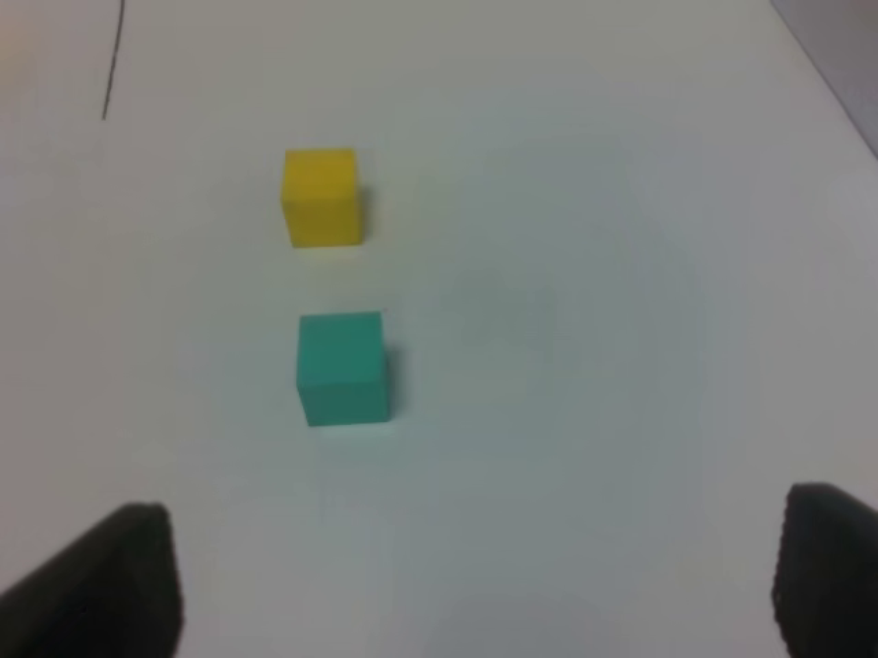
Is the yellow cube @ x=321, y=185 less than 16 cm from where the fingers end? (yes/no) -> No.
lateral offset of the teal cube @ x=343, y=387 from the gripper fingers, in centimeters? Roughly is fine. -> Left 4 cm.
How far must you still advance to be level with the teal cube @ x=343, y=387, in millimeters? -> About 237 mm.
